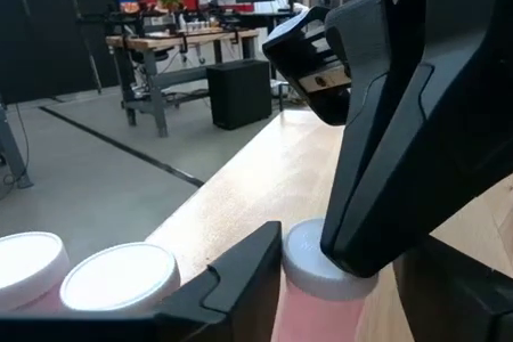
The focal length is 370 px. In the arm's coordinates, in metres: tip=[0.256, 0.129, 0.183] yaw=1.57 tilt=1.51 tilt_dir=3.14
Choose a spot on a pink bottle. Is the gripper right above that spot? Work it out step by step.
Pink bottle: pixel (314, 322)
Where the gripper would land: (344, 240)
Error right in the image ≈ -0.010 m
Error up in the image ≈ -0.023 m
Image right, in the arm's axes = (cos(yaw), sin(yaw)) = (cos(1.57), sin(1.57)) = (0.001, 1.000)
Image up, in the arm's axes = (-sin(yaw), cos(yaw)) = (-1.000, 0.001)
Move = error right × image right + error up × image up = -0.010 × (0.001, 1.000) + (-0.023) × (-1.000, 0.001) = (0.023, -0.010) m
New position = tip + move = (0.256, 0.129) + (0.023, -0.010) = (0.279, 0.119) m
Length of the move = √(0.023² + (-0.010)²) = 0.025 m
Lined up (within 0.02 m)? 0.025 ≥ 0.02, so no
